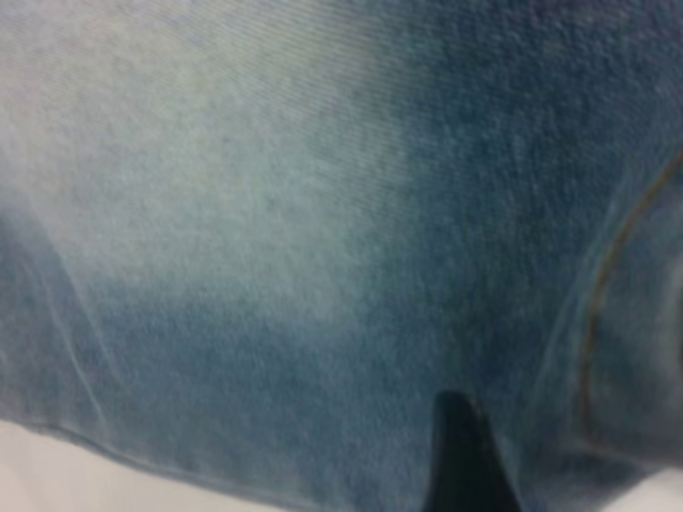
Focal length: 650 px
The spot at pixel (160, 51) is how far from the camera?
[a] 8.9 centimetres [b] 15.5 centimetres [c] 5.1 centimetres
[b]
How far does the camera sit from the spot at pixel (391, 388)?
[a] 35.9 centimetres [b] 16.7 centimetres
[b]
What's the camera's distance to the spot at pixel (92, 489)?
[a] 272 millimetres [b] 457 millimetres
[a]
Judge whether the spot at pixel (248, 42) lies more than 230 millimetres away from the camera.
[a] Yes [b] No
[b]
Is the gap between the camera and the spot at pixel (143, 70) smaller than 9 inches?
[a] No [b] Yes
[b]
